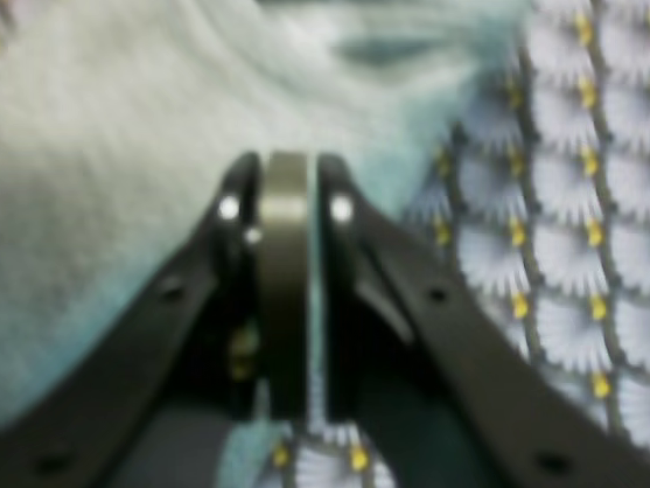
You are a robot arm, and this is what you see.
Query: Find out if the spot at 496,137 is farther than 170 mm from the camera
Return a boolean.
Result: True
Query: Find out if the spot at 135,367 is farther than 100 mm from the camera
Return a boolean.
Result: False
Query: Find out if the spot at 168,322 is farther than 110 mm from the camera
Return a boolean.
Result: False
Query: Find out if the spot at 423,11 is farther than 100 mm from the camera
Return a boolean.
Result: True
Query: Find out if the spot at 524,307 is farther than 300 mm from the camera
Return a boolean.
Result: False
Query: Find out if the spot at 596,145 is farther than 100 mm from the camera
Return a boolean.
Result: True
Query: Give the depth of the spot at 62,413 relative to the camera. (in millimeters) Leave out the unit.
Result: 64
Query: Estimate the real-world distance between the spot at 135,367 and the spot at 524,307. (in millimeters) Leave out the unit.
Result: 188
